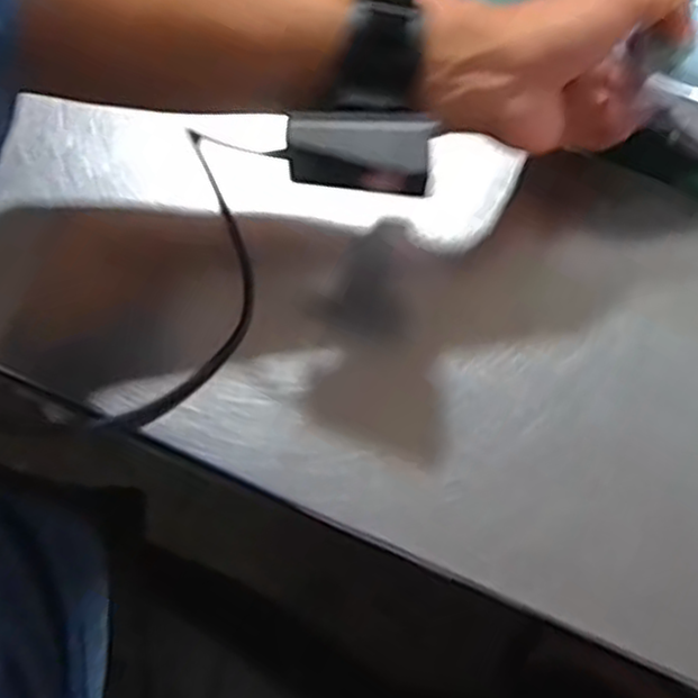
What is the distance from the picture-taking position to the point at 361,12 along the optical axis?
1.109 ft

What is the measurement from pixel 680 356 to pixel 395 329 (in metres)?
0.183

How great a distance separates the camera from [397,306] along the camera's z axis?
55.0 cm

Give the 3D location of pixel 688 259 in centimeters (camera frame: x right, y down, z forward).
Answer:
(19.5, -5.3, 46.8)

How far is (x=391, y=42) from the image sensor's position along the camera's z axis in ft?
1.085

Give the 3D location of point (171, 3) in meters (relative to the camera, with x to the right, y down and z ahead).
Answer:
(-0.078, -0.151, 0.346)

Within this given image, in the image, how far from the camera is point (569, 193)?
54.2 cm

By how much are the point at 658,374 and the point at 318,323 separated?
0.697 ft

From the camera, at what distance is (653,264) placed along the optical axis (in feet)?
1.551

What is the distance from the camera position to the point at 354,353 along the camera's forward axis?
22.02 inches

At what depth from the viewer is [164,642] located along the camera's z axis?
0.494 m

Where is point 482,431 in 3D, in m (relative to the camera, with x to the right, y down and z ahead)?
(0.068, 0.037, 0.436)

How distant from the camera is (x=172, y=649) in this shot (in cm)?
49.6

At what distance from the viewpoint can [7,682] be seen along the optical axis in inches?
15.14
